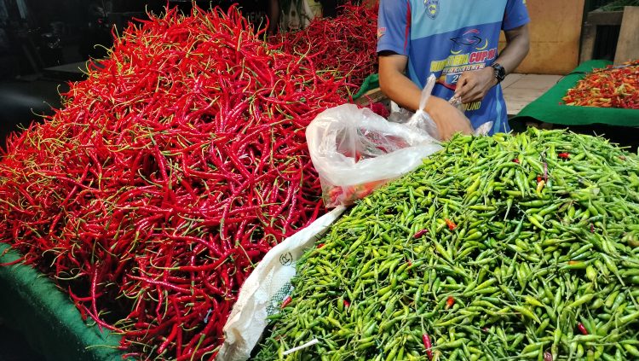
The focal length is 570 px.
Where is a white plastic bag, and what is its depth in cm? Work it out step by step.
Location: (362, 152)
Edges: (311, 157), (439, 145)
Span in the image = √((439 − 311)² + (157 − 145)²) = 129 px
True span ≈ 31.0 cm
Distance from the camera = focal length × true span / span in the image = 570 × 31.0 / 129 = 137.0 cm
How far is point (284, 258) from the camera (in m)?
1.235
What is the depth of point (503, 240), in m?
1.044
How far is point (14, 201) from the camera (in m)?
1.772
